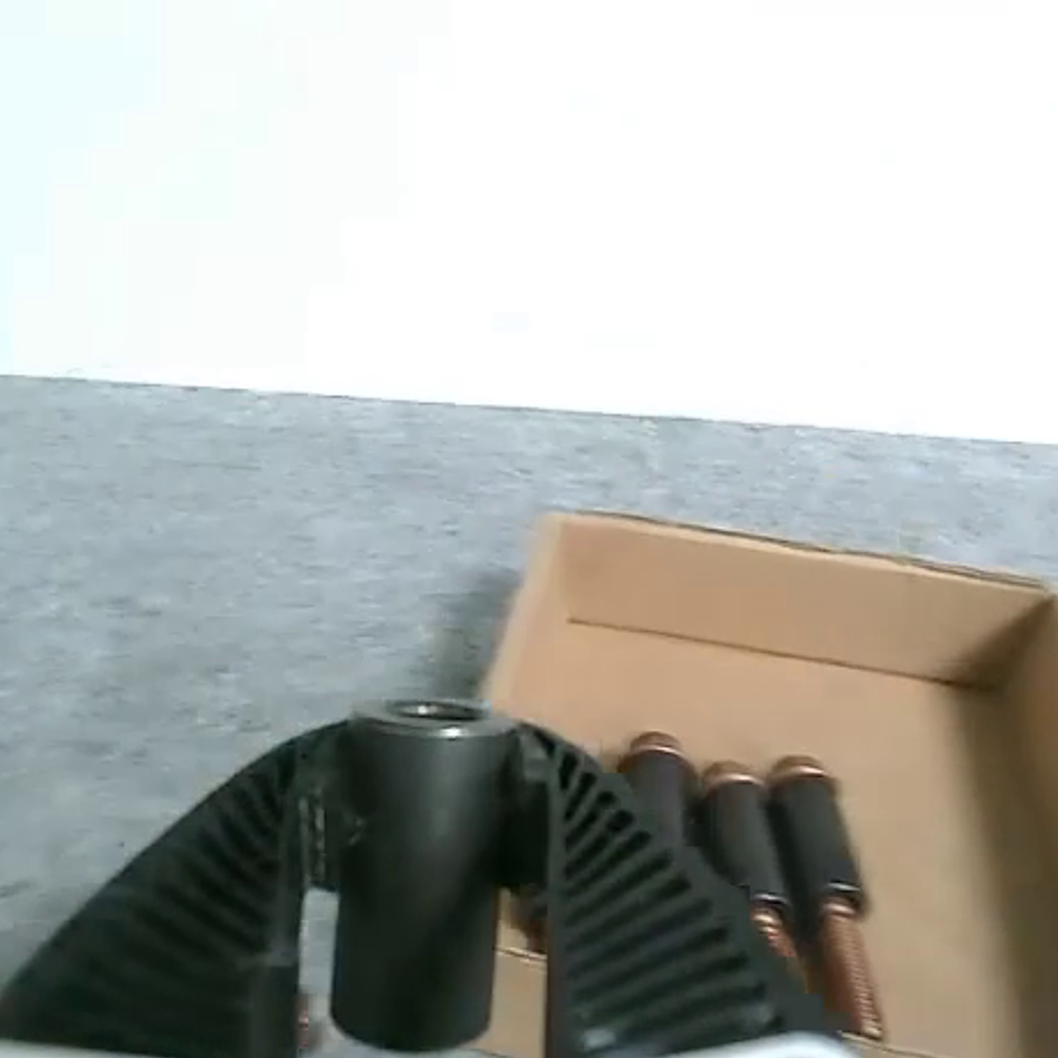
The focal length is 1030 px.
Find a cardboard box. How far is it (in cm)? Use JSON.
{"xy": [1024, 930], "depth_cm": 24.8}
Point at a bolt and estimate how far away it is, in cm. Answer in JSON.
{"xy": [810, 826], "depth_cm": 25.2}
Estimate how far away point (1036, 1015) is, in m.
0.230
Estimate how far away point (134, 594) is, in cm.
33.8
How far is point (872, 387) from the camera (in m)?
0.453
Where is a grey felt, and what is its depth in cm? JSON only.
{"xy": [24, 608], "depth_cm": 33.0}
